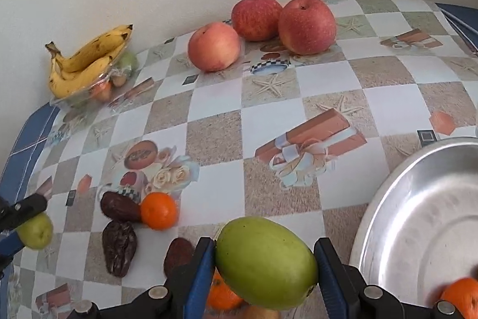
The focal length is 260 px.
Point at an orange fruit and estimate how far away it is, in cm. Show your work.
Pixel: (157, 207)
Endpoints: (159, 191), (159, 230)
Span in the image = 230 - 191 = 39 px
Real span ≈ 3.3 cm
Distance = focal length * real span / span in the image = 260 * 3.3 / 39 = 22.0 cm
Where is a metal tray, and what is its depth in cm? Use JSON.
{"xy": [464, 203], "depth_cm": 16.8}
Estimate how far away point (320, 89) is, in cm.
25.1
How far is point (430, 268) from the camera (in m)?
0.156
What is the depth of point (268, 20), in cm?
30.0
